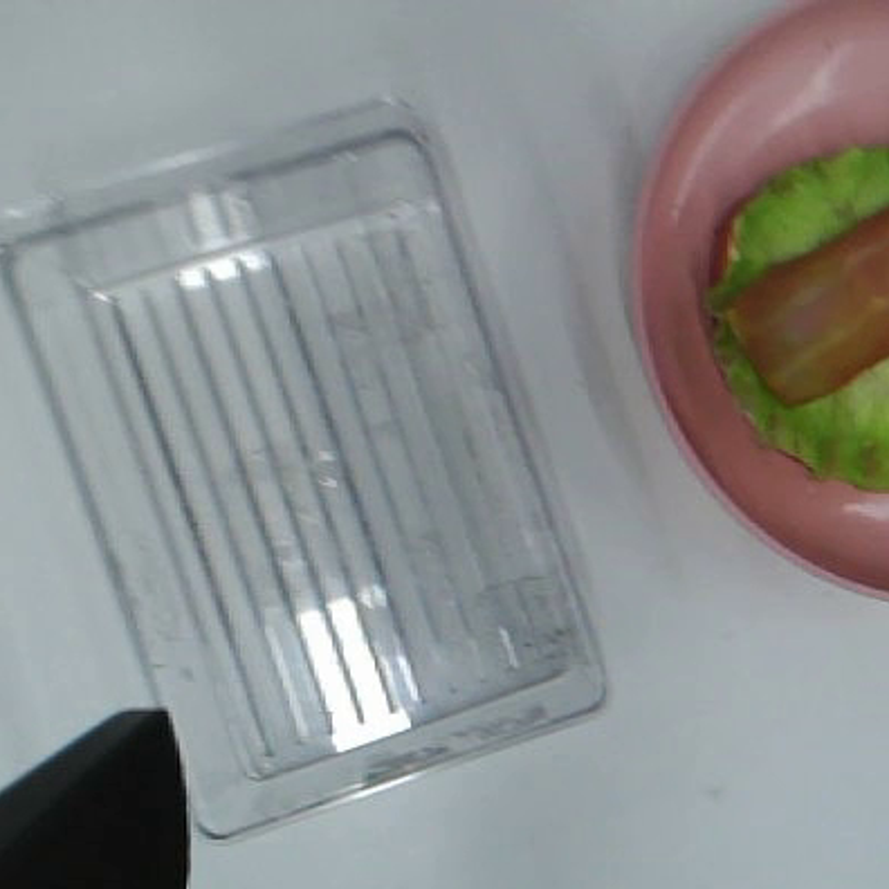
The arm's lateral step to align the jaws with the plate seen at 831,77 is 97 millimetres right.
The remaining forward travel before the fingers are even with the plate seen at 831,77 is 313 millimetres.
